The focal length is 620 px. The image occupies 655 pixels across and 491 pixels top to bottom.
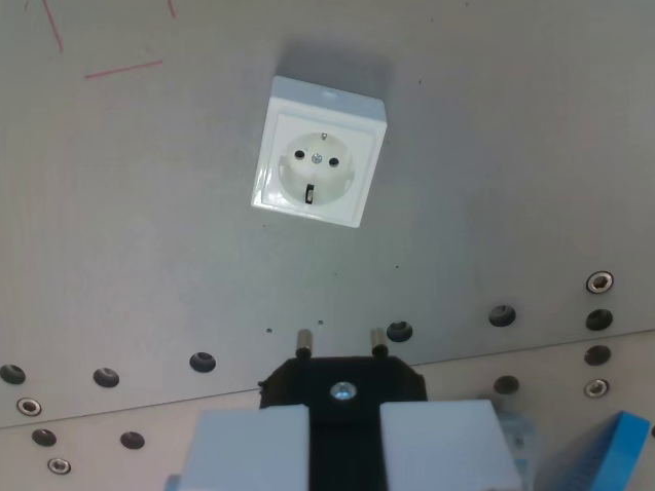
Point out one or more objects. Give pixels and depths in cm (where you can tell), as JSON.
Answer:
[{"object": "white socket", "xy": [319, 153], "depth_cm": 33.5}, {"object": "black plug", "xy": [342, 387]}]

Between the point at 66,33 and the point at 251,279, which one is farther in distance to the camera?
the point at 251,279

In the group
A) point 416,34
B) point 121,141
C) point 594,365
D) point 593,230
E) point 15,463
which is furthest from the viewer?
point 15,463

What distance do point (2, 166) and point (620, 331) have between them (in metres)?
0.417

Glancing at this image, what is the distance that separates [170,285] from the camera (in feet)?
1.360

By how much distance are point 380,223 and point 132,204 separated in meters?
0.155

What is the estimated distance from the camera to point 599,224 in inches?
15.59

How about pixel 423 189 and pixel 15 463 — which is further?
pixel 15 463

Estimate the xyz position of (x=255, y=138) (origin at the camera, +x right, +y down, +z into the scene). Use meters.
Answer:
(-0.042, -0.063, 0.368)

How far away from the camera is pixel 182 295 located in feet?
1.371

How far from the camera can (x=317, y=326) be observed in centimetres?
43.0

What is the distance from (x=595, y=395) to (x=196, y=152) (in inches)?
13.18

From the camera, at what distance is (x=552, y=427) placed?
475 millimetres

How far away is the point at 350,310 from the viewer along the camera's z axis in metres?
0.424

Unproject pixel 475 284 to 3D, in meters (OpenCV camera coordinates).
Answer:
(0.099, 0.026, 0.415)

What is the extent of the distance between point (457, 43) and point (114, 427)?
36.3 centimetres

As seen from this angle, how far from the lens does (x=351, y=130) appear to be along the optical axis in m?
0.312

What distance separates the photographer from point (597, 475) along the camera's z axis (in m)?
0.462
